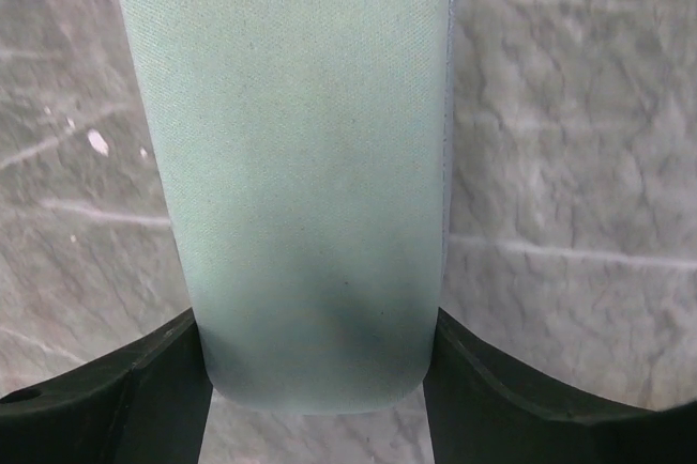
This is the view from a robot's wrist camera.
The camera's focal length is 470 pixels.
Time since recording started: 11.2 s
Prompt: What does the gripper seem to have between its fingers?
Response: It has a pale green, fabric-textured object with rounded corners between its fingers.

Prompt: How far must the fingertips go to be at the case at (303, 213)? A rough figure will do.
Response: My estimate: 55 millimeters.

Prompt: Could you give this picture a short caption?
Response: A pale green fabric-covered object sits between two dark gripper fingers above a grey marbled surface.

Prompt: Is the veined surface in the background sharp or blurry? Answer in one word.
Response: Blurry

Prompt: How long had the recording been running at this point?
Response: It had been running for 11.2 seconds.

